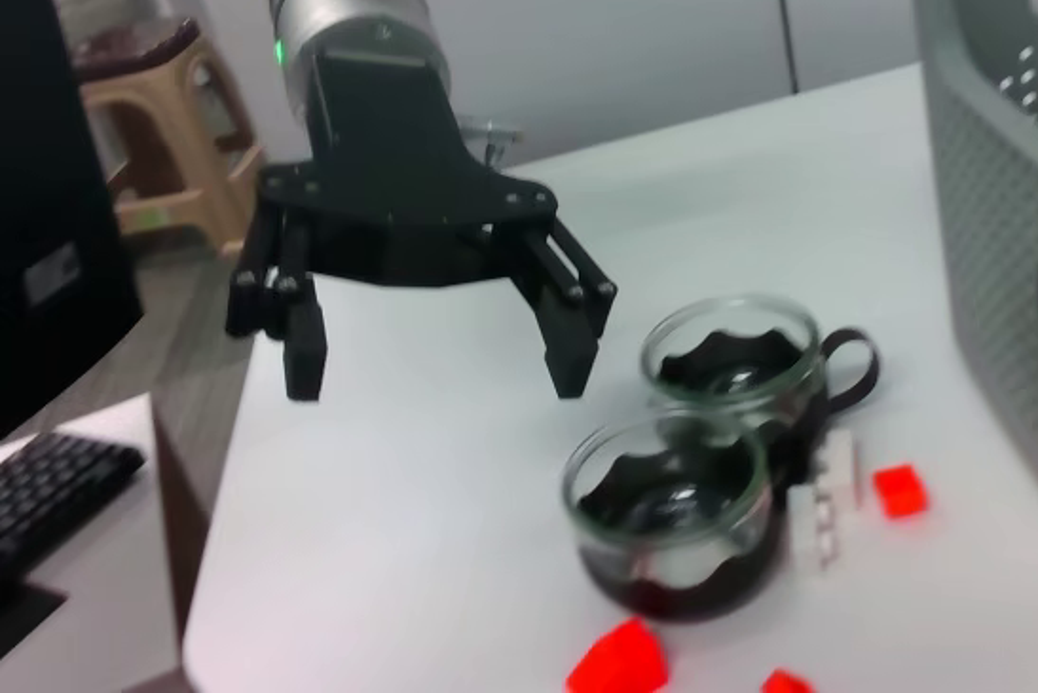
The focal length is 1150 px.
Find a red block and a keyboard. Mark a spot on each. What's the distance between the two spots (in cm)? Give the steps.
Red block: at (900, 488), depth ~ 42.6 cm
Keyboard: at (57, 483), depth ~ 87.1 cm
Difference in the image plane ~ 53.2 cm
Depth difference = 87.1 - 42.6 = 44.5 cm
Distance = sqrt(difference in the image plane**2 + depth difference**2) = sqrt(53.2**2 + 44.5**2) = 69.4 cm
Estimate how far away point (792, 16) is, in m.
0.80
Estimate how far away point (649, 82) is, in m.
0.81
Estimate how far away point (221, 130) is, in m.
2.57
